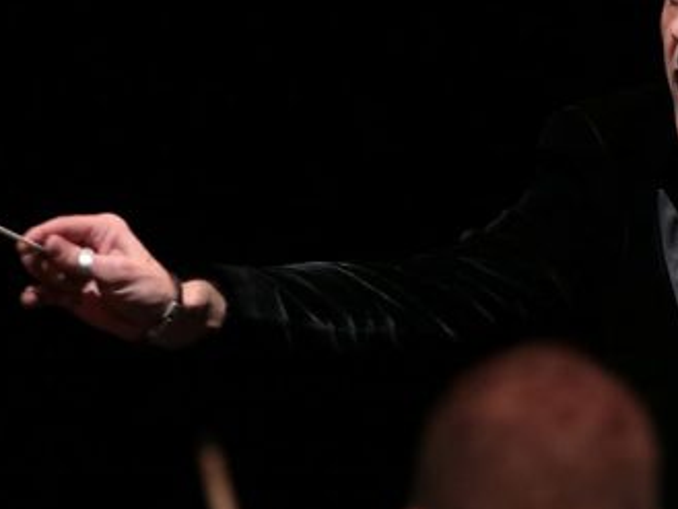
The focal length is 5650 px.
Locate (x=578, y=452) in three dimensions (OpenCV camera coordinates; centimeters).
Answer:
(19, 16, 454)

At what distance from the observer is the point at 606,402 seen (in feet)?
15.2

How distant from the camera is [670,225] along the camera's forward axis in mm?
8145

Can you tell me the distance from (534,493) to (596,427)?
6.0 inches

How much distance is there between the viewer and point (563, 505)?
4.46 meters

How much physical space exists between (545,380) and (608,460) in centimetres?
11

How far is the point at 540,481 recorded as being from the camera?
447 cm

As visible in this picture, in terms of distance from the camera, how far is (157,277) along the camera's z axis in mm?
7403

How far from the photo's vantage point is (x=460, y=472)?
4.51 m

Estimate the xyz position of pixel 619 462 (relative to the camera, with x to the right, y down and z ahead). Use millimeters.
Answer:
(227, 169, 4577)

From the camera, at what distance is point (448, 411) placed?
4.63 m

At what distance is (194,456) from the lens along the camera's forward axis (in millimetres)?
8997

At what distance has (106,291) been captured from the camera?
732 cm

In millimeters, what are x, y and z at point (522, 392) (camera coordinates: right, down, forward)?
(149, 112, 4599)
